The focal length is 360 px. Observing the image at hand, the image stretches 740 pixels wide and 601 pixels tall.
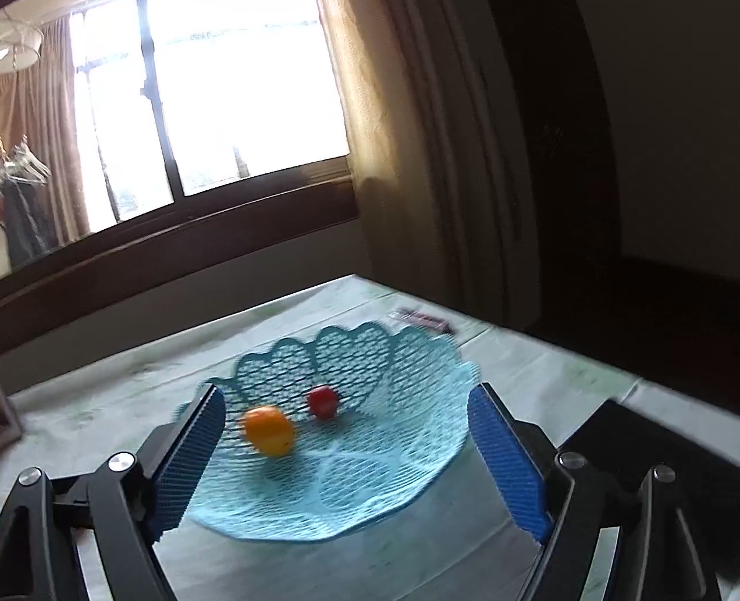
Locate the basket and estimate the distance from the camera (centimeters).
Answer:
(405, 472), 21.3 centimeters

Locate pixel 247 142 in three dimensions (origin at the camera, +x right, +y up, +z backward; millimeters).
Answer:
(-326, 428, -862)

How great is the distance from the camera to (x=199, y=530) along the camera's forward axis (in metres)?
0.19

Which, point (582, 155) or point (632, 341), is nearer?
point (632, 341)

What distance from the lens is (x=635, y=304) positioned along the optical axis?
1491 millimetres

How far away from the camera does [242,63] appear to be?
2.579 ft

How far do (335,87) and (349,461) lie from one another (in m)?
0.89

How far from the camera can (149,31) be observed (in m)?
0.62

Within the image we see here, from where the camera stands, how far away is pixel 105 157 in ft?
2.22

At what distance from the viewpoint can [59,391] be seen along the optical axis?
382 mm

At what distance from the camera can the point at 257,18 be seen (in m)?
0.76

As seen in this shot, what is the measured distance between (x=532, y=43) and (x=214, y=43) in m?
1.34

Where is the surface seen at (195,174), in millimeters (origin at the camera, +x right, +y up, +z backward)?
(-448, 328, -805)

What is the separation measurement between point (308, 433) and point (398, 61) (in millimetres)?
781

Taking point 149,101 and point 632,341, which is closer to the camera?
point 149,101

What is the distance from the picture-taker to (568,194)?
1.45 metres

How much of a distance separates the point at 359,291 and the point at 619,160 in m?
2.15

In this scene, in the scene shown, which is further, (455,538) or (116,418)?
(116,418)
